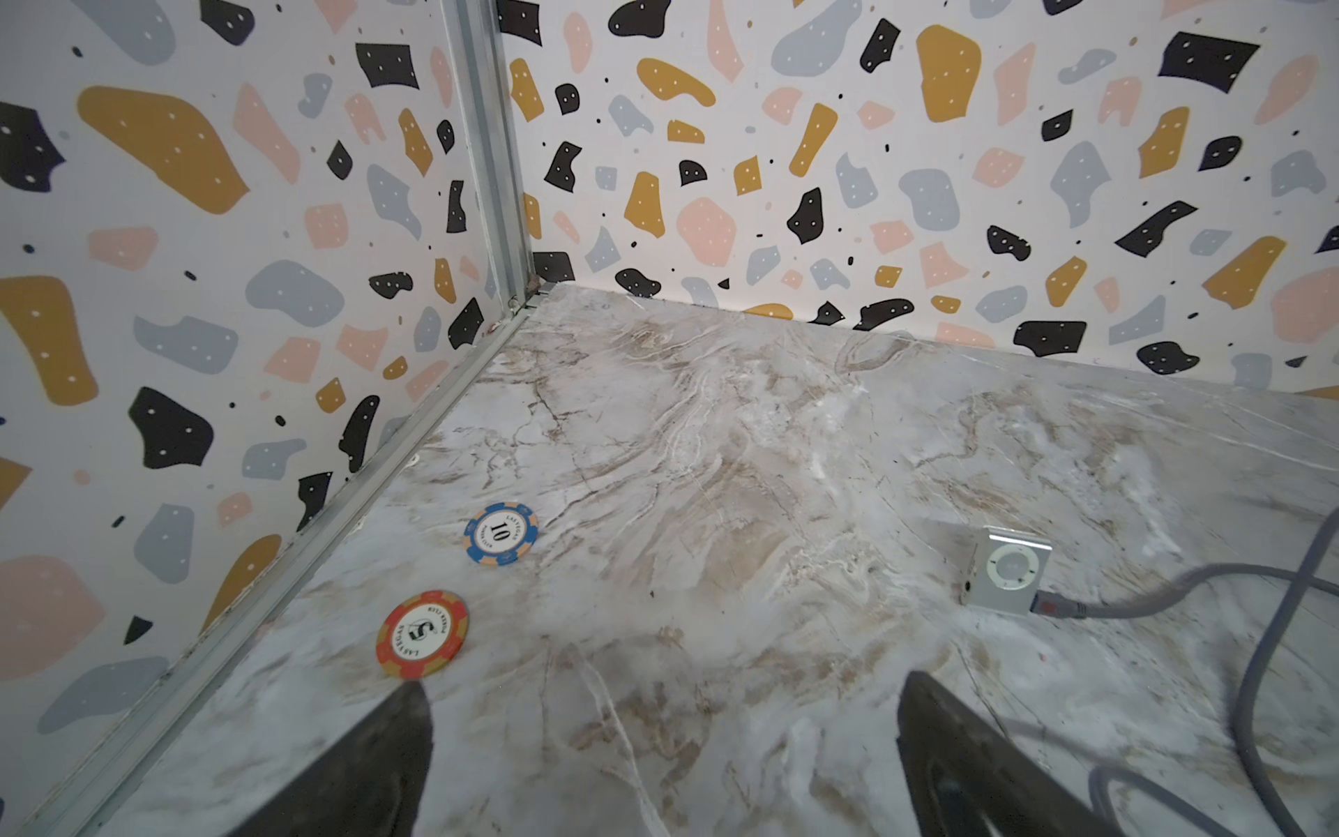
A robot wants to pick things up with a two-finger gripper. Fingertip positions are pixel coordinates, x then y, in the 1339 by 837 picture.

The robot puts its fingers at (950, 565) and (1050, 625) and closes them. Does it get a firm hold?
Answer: No

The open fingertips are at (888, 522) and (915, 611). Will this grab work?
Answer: No

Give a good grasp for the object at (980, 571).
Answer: [[939, 570], [1047, 603]]

